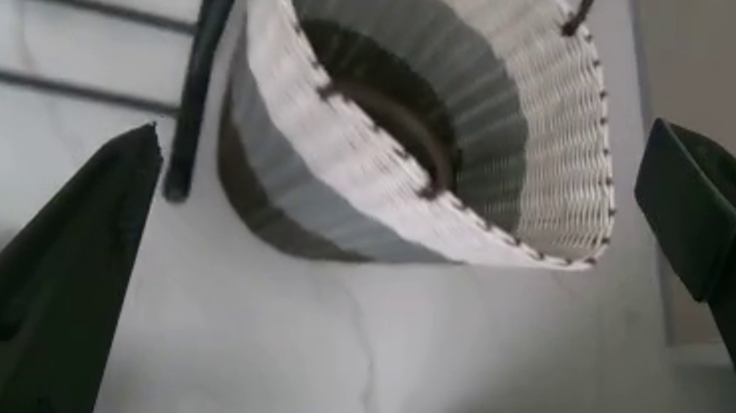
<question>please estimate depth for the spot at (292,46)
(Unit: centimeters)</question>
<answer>Approximately 58.5 centimeters</answer>
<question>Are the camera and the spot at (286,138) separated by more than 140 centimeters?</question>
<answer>No</answer>
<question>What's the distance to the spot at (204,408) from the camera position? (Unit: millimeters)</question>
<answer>Approximately 924 millimeters</answer>
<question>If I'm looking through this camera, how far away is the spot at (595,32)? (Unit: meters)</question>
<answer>Approximately 1.368 meters</answer>
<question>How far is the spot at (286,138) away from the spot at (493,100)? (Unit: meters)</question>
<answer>Approximately 0.331 meters</answer>
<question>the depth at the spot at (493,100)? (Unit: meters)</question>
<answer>Approximately 0.887 meters</answer>
